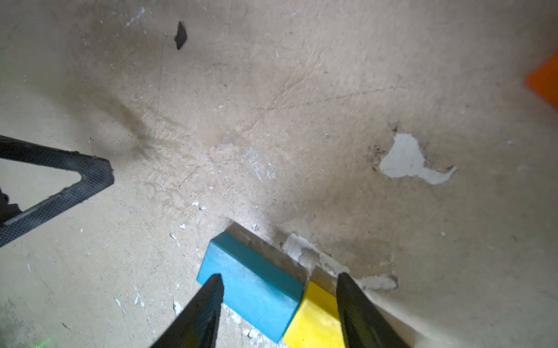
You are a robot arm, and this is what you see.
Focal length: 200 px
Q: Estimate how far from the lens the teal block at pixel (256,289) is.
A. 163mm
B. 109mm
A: B. 109mm
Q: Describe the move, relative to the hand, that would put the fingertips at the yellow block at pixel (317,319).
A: right 20mm, down 19mm, back 4mm
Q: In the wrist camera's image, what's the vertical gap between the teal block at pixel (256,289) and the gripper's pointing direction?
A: down 15mm
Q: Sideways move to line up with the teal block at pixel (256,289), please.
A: left 12mm
